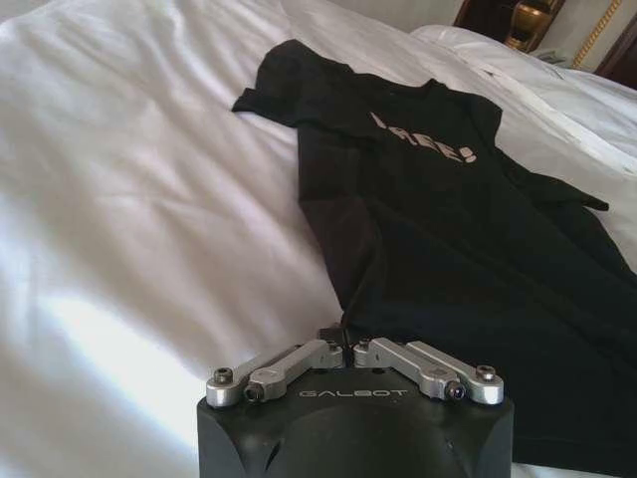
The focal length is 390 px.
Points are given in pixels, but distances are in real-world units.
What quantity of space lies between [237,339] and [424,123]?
509 millimetres

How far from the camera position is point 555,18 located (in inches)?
92.57

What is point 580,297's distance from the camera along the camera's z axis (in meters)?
0.346

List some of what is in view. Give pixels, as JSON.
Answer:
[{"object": "T-shirt", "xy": [448, 240]}]

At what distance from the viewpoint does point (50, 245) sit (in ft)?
0.668

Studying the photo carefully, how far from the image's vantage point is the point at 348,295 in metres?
0.254

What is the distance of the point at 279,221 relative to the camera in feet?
0.965

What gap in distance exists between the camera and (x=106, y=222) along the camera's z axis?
0.761 feet

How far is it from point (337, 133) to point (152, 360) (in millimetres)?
326

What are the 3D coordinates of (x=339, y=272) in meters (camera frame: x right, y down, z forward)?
(0.013, 0.019, 0.267)

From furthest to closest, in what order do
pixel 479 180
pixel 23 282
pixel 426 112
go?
pixel 426 112 → pixel 479 180 → pixel 23 282

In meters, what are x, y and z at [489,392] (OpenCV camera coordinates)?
(0.052, 0.046, 0.120)

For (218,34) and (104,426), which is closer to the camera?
(104,426)

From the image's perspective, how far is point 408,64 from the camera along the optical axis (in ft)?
3.127

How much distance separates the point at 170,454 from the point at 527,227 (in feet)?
1.280

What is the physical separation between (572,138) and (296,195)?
87.0 centimetres

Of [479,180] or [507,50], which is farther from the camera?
[507,50]

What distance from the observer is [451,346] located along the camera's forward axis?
254 mm
